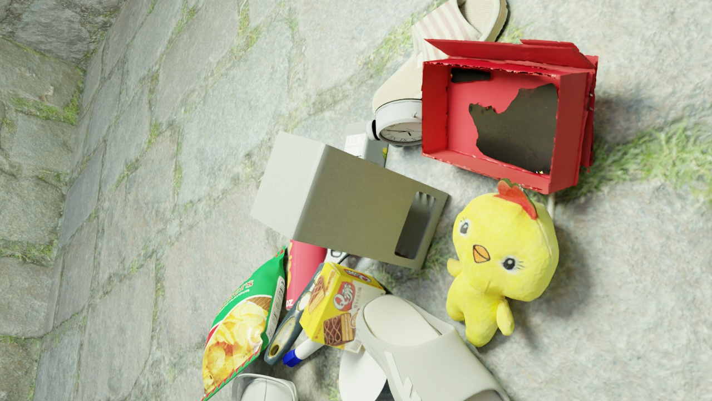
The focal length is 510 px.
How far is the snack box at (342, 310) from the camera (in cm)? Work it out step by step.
Opposite edges: (357, 271), (325, 345)
Actual span ≈ 11.9 cm
Apparent span = √((357 - 325)² + (345 - 271)²) = 81 px
Depth = focal length × actual span / apparent span = 510 × 11.9 / 81 = 74.9 cm
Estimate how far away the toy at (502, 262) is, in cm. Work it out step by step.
Opposite edges: (502, 180), (503, 335)
Actual span ≈ 17.8 cm
Apparent span = √((503 - 502)² + (335 - 180)²) = 155 px
Depth = focal length × actual span / apparent span = 510 × 17.8 / 155 = 58.6 cm
